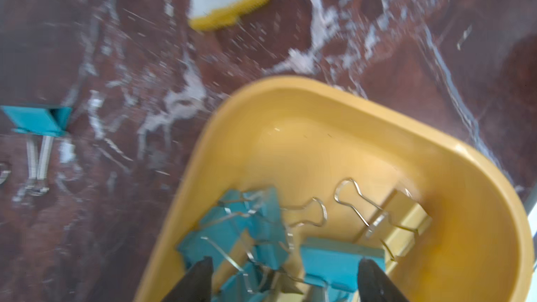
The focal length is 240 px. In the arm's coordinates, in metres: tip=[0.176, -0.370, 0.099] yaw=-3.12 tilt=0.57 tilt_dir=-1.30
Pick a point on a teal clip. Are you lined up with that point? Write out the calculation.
Teal clip: at (35, 120)
Spot straight below the gripper: (301, 219)
Offset right in the picture ≈ -0.238 m
Offset up in the picture ≈ 0.077 m
Picture right, in the arm's axes = (cos(yaw), sin(yaw)) = (cos(-3.12), sin(-3.12)) = (-1.000, -0.022)
Picture up, in the arm's axes = (-sin(yaw), cos(yaw)) = (0.022, -1.000)
Move = offset right * picture right + offset up * picture up = -0.238 * (-1.000, -0.022) + 0.077 * (0.022, -1.000) = (0.240, -0.072) m
Goal = tip + move = (0.176, -0.370) + (0.240, -0.072) = (0.416, -0.442) m
Distance to move = sqrt(0.240^2 + (-0.072)^2) = 0.251 m
Lined up (within 0.02 m)? 0.251 >= 0.02, so no
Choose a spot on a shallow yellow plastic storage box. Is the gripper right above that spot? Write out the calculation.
Shallow yellow plastic storage box: at (295, 135)
Spot straight below the gripper: (301, 219)
Offset right in the picture ≈ -0.004 m
Offset up in the picture ≈ 0.061 m
Picture right, in the arm's axes = (cos(yaw), sin(yaw)) = (cos(-3.12), sin(-3.12)) = (-1.000, -0.022)
Picture up, in the arm's axes = (-sin(yaw), cos(yaw)) = (0.022, -1.000)
Move = offset right * picture right + offset up * picture up = -0.004 * (-1.000, -0.022) + 0.061 * (0.022, -1.000) = (0.005, -0.061) m
Goal = tip + move = (0.176, -0.370) + (0.005, -0.061) = (0.181, -0.431) m
Distance to move = sqrt(0.005^2 + (-0.061)^2) = 0.061 m
Lined up (within 0.02 m)? 0.061 >= 0.02, so no
